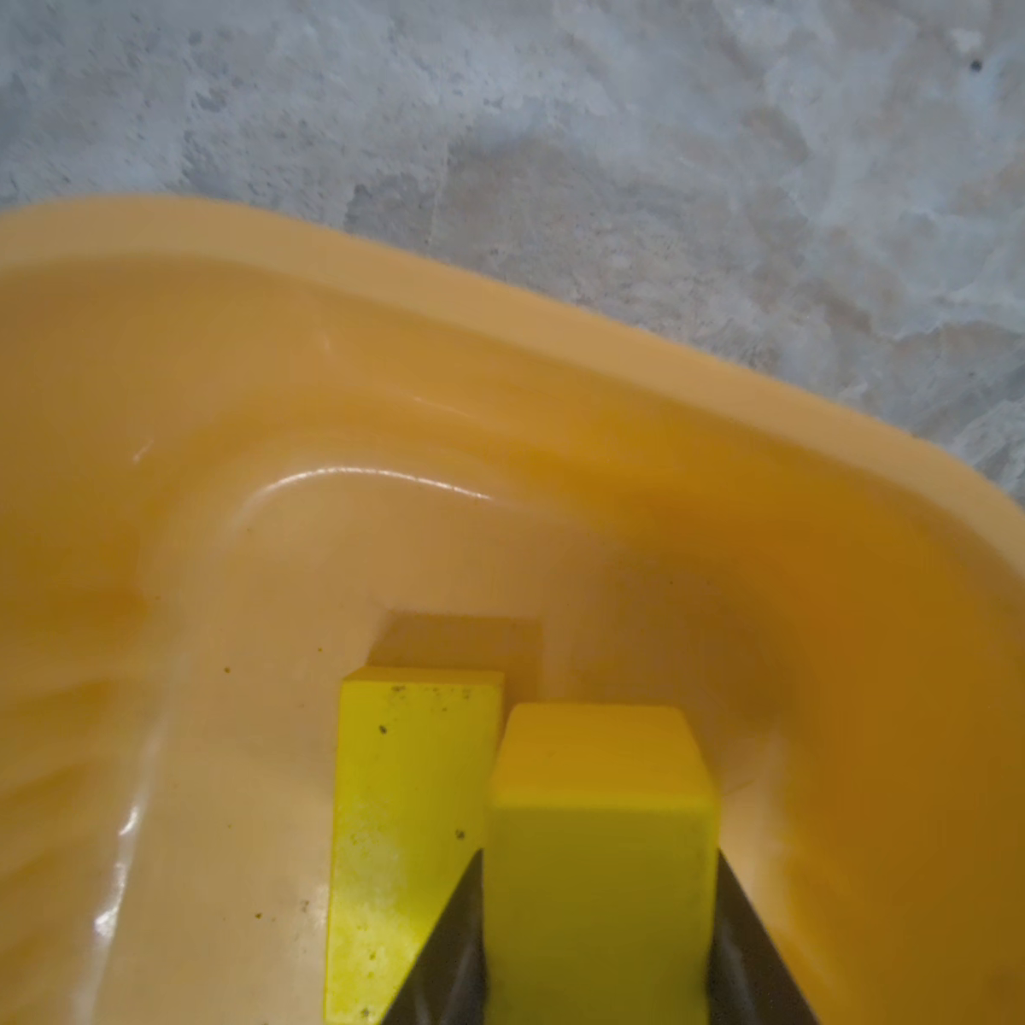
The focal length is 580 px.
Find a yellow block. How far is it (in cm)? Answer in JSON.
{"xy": [604, 813], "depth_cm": 7.1}
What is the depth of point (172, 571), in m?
0.11
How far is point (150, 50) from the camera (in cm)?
12.2
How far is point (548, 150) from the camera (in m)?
0.13
